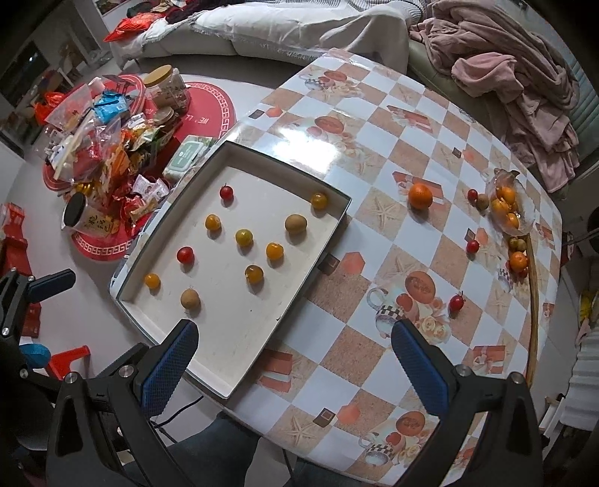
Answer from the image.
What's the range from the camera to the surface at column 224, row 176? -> 32.9 cm.
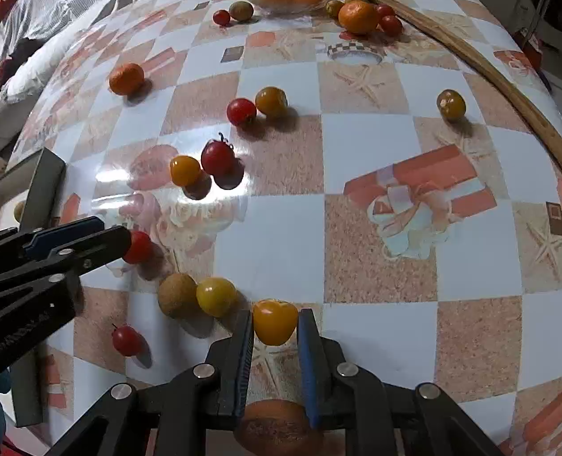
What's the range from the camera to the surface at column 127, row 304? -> 16.5 cm.
